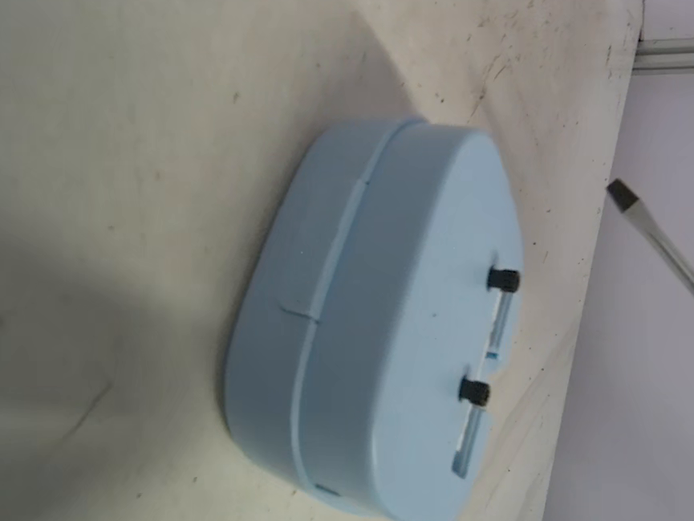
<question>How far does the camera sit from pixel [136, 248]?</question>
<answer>Close to 9.6 centimetres.</answer>
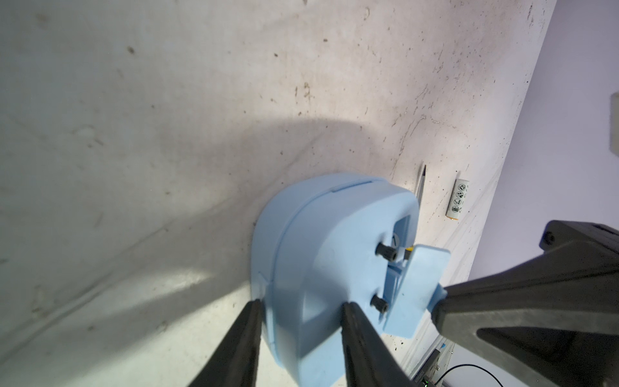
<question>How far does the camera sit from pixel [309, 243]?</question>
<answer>Close to 7.9 centimetres.</answer>
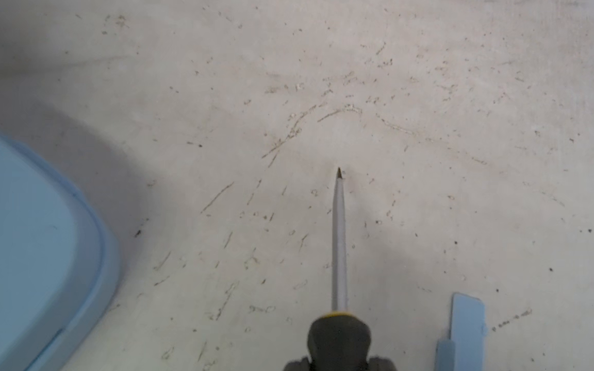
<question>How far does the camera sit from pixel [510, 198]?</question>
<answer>Close to 18.4 centimetres.</answer>
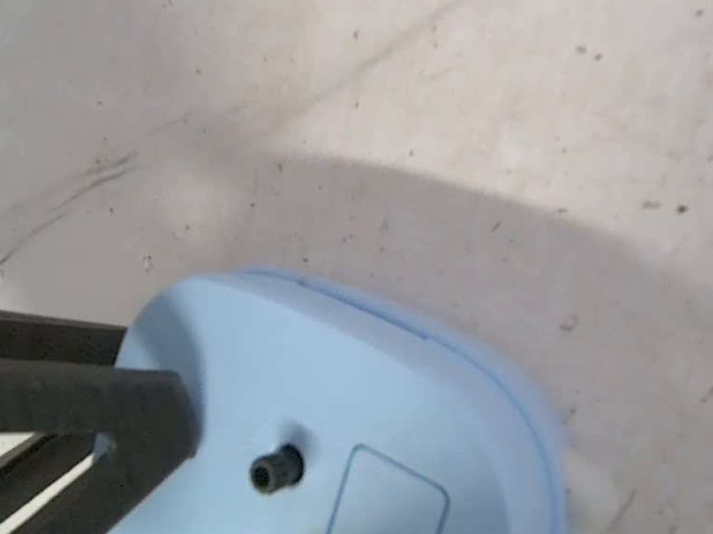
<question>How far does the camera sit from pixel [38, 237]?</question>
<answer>Close to 20.4 centimetres.</answer>
